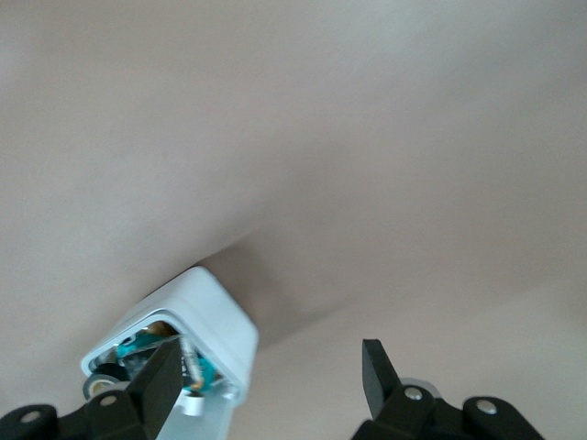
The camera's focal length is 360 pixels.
Given the spot at (518,400) and the open bin at (216,320), return the one farther from the camera. Reply in plain English. Answer: That would be the spot at (518,400).
From this vantage point, how far off is the spot at (276,401)? In inches, please. Reply in plain English. Answer: I'd estimate 22.0 inches.
If you measured from the camera, would the spot at (218,239) or the spot at (515,94) be closer? Reply in plain English. Answer: It looks like the spot at (515,94) is nearer.
How much more distant than the spot at (294,130) is the spot at (567,399)? In inches, please. Reply in plain English. Answer: 4.2 inches.
